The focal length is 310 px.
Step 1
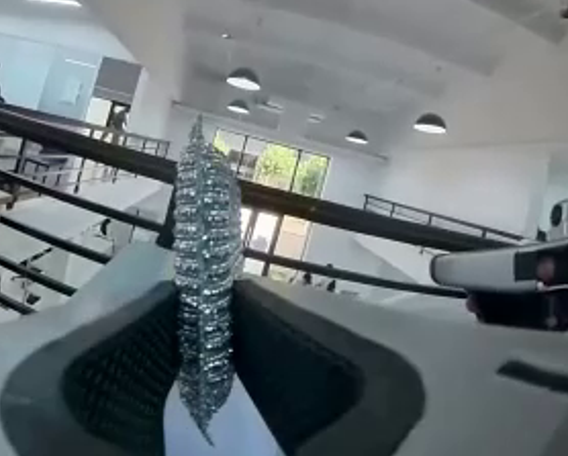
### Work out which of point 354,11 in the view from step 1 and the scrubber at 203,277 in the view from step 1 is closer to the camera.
The scrubber at 203,277 in the view from step 1.

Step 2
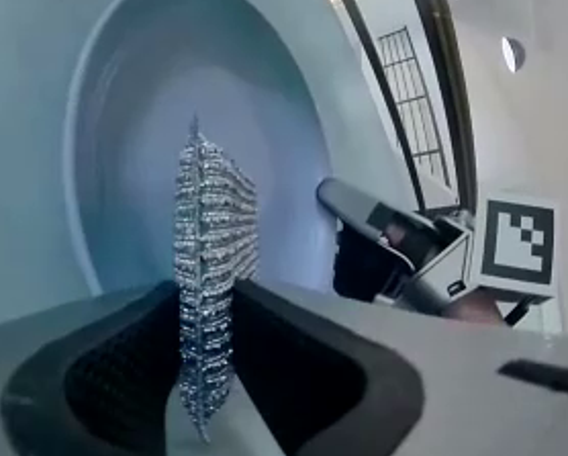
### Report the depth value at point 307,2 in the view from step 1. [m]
~4.17 m.

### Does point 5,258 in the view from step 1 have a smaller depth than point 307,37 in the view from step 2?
No.

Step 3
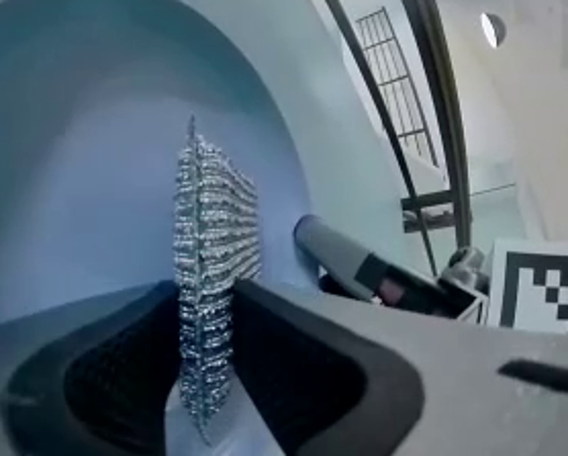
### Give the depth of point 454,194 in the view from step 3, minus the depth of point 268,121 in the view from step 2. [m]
1.13 m.

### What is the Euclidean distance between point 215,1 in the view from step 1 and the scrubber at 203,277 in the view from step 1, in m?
~5.70 m.

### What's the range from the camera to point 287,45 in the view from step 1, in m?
~5.53 m.

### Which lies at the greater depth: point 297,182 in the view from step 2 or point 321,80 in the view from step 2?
Point 321,80 in the view from step 2.

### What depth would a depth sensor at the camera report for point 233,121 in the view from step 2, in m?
~0.21 m.

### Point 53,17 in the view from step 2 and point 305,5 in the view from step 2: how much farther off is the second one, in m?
~0.33 m.

